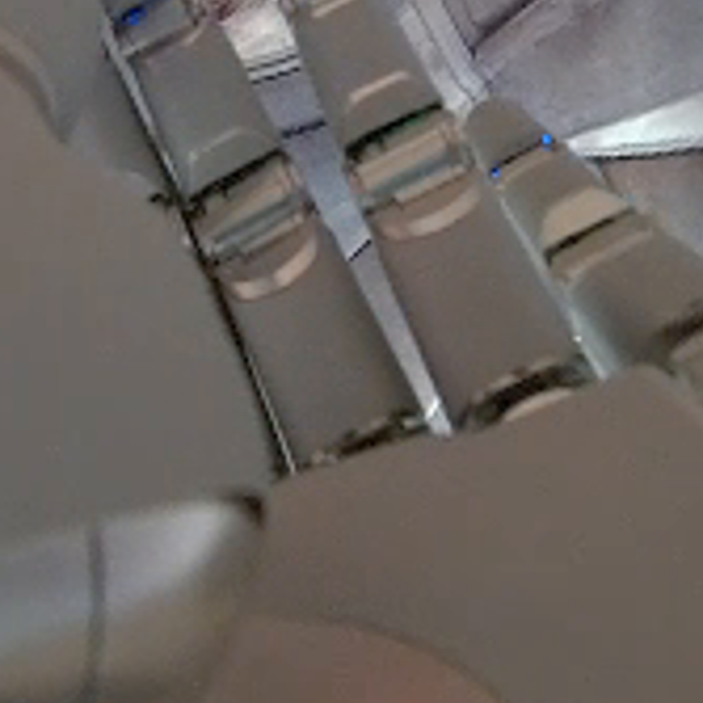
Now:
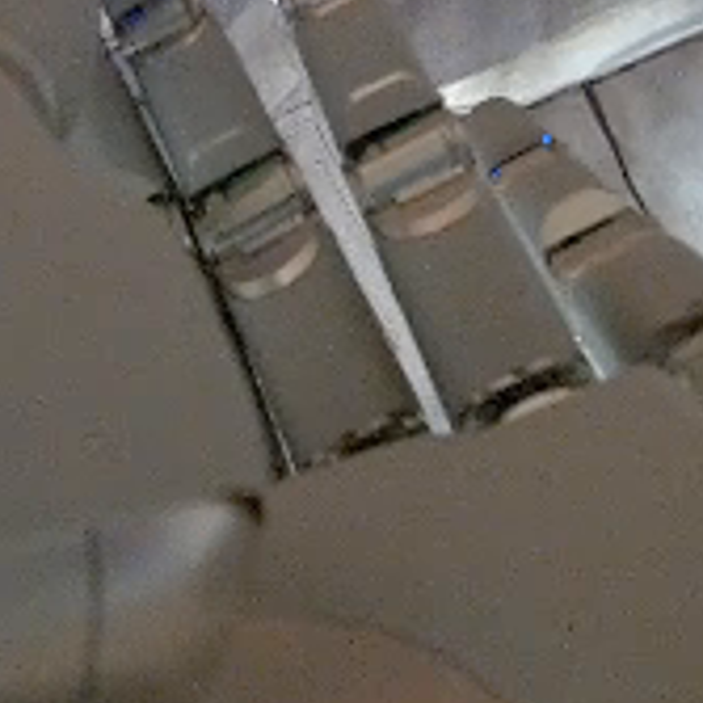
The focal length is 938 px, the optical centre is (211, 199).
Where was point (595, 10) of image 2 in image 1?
out of view
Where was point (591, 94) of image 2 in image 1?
out of view
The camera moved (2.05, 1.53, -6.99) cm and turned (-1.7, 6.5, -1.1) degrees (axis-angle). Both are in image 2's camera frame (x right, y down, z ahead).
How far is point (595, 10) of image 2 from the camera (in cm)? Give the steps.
In image 1: out of view, so can't triangulate
Depth by eye ≈ 49.2 cm
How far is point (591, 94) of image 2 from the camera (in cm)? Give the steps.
In image 1: out of view, so can't triangulate
Depth by eye ≈ 51.1 cm
